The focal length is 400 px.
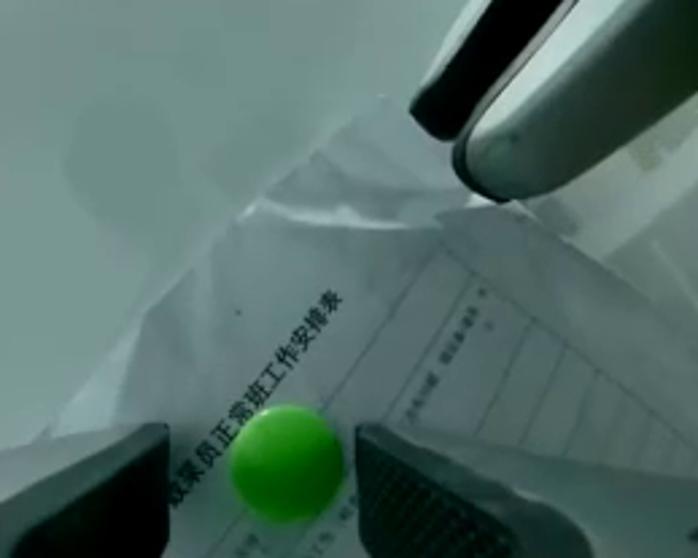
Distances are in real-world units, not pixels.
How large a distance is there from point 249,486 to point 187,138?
0.377 feet

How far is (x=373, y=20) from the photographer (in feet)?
0.597

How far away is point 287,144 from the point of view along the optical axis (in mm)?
141

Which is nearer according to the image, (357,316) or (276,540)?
(276,540)

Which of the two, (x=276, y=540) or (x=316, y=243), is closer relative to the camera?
(x=276, y=540)

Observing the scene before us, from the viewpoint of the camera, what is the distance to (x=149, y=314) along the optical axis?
0.108m

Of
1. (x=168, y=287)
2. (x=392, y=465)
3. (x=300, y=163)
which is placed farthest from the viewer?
(x=300, y=163)

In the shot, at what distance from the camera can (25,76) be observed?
118 mm

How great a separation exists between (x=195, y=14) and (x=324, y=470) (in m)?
0.190

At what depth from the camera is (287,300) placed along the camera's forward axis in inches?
4.78

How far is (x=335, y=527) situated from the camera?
0.109m

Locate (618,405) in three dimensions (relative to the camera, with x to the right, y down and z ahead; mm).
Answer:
(101, 48, 143)

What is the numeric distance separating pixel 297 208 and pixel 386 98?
0.230ft

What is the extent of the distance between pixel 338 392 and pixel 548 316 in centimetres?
8.2

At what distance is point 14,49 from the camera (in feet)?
0.393

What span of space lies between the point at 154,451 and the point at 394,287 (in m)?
0.085

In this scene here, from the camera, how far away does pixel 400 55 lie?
176 millimetres

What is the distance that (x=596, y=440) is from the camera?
13.6cm

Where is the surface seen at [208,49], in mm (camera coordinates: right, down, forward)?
(-57, -97, 147)

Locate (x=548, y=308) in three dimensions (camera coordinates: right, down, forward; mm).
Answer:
(73, 12, 147)

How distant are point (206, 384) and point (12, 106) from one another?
130 mm

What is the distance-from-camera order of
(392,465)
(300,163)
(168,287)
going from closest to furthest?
(392,465), (168,287), (300,163)

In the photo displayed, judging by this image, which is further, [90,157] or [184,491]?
[90,157]
